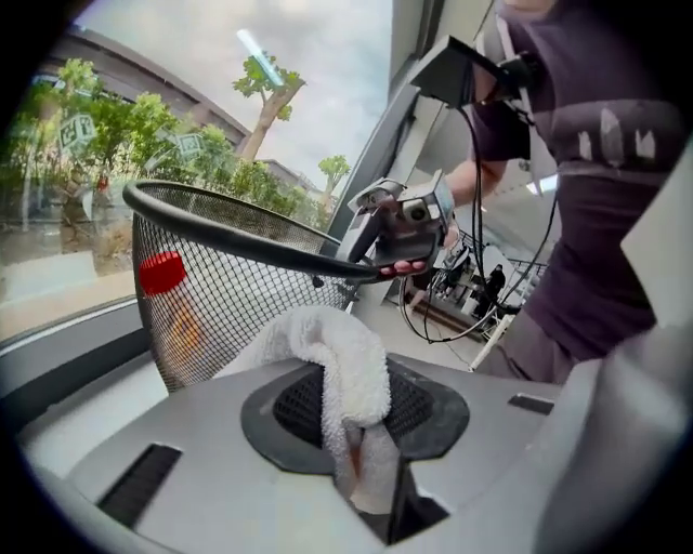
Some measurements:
Operator: What's the camera depth reading for the cloth located at <336, 357>?
Robot: 3.7 in
Operator: Who's closer to the camera, the spot at <316, 374> or the spot at <354, 259>?
Robot: The spot at <316, 374>
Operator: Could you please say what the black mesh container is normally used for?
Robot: Holding waste or other items
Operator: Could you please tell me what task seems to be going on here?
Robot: Items seem to be being put into or taken out of a black mesh basket.
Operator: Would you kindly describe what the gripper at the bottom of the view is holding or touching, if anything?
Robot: It appears to be holding a fluffy, whitish cloth.
